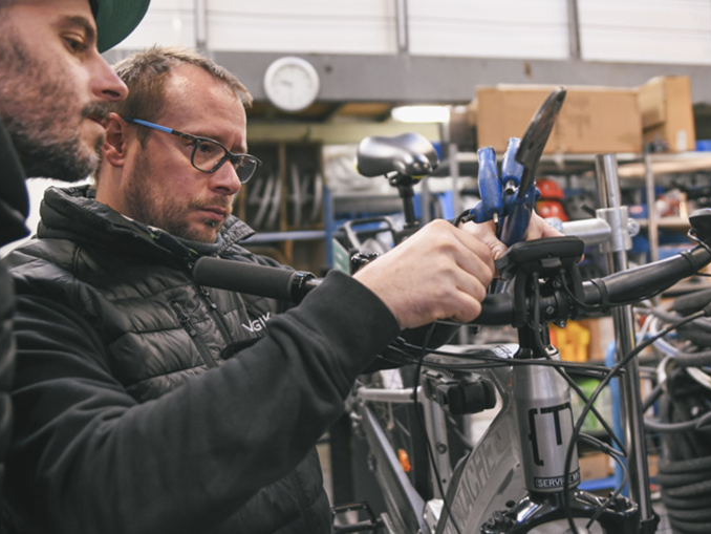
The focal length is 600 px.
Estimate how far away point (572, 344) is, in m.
3.72
